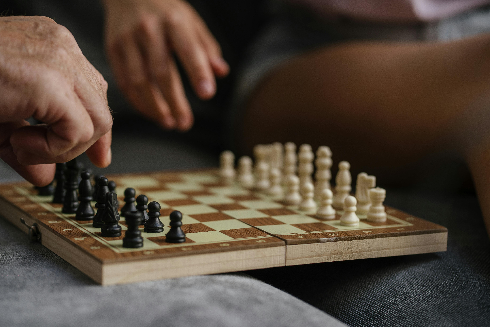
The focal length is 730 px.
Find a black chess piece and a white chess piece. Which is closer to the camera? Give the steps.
Black chess piece: at (71, 187), depth ≈ 67.6 cm
White chess piece: at (322, 170), depth ≈ 77.1 cm
Compare the depths: 67.6 < 77.1
Closer to the camera: black chess piece
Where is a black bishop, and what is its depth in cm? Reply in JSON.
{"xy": [100, 202], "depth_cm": 63.8}
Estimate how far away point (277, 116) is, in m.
0.985
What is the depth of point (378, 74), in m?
0.888
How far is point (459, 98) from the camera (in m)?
0.772
